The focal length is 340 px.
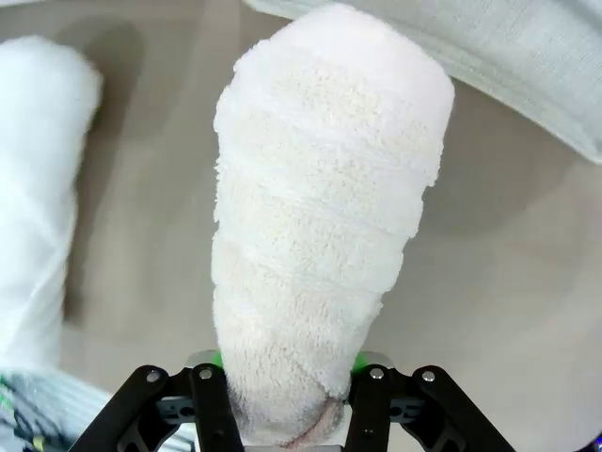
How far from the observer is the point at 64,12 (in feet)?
0.479

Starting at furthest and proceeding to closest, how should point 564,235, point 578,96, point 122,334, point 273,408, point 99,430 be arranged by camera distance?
point 122,334, point 564,235, point 578,96, point 273,408, point 99,430

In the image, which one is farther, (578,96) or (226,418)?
(578,96)

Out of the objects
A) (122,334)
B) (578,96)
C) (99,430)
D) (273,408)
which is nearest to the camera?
(99,430)

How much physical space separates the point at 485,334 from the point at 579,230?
0.342ft

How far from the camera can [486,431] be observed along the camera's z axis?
0.072 metres

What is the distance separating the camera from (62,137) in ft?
0.450

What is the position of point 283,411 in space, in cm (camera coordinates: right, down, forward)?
(-0.6, 5.5, 9.5)

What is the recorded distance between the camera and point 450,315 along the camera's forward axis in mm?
210

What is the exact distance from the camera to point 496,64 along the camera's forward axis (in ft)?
0.473

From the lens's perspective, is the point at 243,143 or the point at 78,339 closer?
the point at 243,143

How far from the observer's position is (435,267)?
0.649ft

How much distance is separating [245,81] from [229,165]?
0.077 ft

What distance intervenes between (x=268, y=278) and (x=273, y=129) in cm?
3.8

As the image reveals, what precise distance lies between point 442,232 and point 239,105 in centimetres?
14.8

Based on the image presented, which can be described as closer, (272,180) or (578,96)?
(272,180)

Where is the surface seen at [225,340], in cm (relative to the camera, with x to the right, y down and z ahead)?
(-2.3, 3.2, 9.8)

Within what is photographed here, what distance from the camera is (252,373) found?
0.093 meters

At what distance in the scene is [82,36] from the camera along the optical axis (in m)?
0.153

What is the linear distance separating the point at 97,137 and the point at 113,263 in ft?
0.273

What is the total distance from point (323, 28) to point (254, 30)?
9.8 cm

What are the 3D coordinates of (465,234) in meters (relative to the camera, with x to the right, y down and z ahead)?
(0.098, 0.001, 0.190)

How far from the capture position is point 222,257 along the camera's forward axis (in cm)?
9.7
